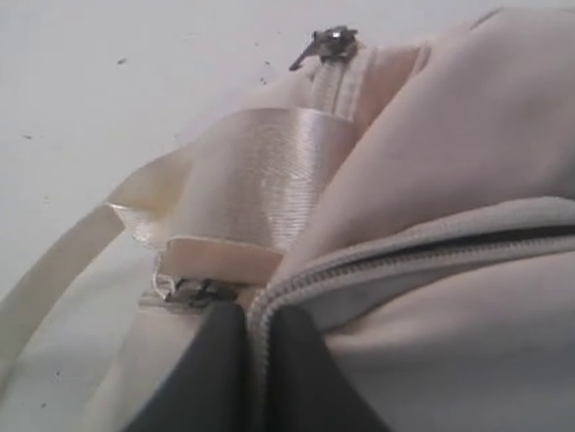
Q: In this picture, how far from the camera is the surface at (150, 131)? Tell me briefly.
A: The distance from the camera to the surface at (150, 131) is 31.9 centimeters.
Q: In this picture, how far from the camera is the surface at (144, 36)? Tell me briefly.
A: The distance from the camera to the surface at (144, 36) is 33.6 centimeters.
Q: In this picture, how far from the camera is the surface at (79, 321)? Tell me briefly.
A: The distance from the camera to the surface at (79, 321) is 27.7 centimeters.
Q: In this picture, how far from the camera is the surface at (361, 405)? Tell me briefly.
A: The distance from the camera to the surface at (361, 405) is 8.8 centimeters.
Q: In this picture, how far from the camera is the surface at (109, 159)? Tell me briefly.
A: The distance from the camera to the surface at (109, 159) is 30.7 centimeters.
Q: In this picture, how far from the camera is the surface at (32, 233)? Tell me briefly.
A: The distance from the camera to the surface at (32, 233) is 28.4 centimeters.
